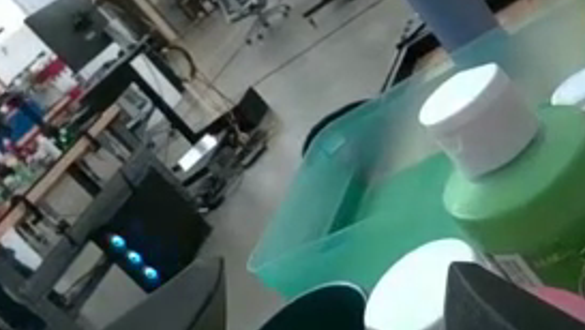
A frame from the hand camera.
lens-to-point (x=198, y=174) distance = 422 cm
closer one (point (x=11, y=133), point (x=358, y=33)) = point (x=11, y=133)
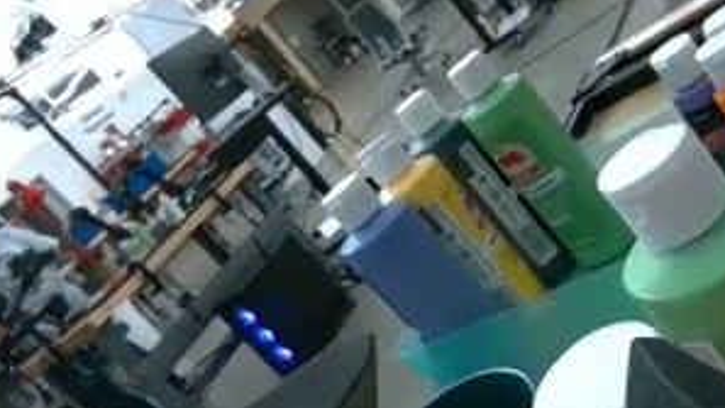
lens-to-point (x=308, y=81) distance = 486 cm
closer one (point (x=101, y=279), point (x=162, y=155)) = point (x=101, y=279)
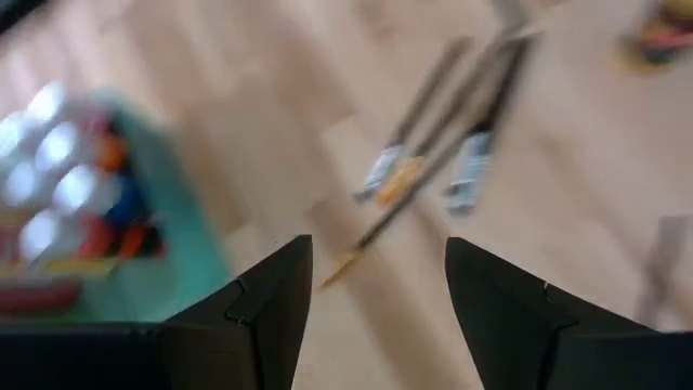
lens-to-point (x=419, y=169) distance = 28 cm
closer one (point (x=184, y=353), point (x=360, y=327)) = point (x=184, y=353)
